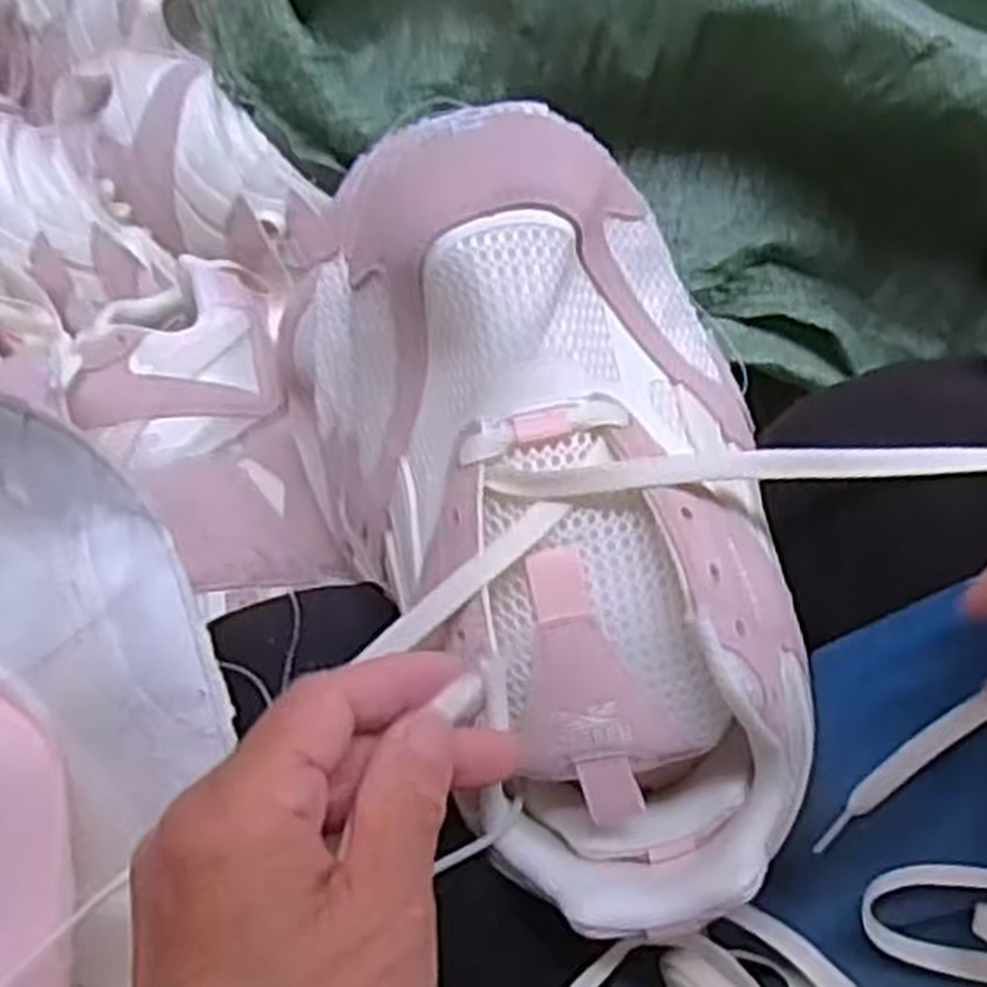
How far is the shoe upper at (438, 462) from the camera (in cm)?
31.8
